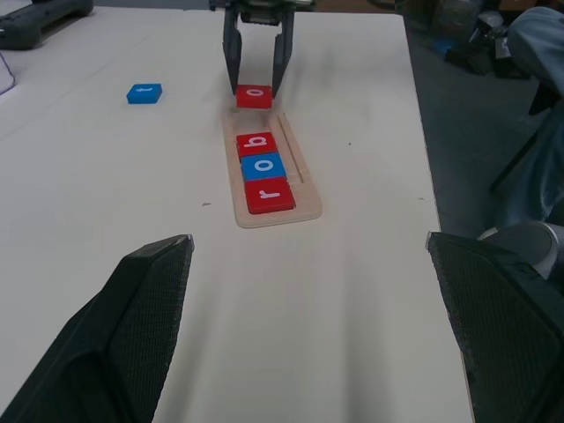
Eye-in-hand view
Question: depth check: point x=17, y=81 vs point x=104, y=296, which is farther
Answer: Point x=17, y=81.

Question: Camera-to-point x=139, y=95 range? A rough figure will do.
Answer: Approx. 0.39 metres.

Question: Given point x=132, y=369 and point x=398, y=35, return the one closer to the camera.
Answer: Point x=132, y=369.

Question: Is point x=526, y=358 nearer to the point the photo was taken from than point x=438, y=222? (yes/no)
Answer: Yes.

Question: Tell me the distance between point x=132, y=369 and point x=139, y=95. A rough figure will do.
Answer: Approx. 0.38 metres.

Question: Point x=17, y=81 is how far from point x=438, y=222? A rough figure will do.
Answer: Approx. 0.53 metres.

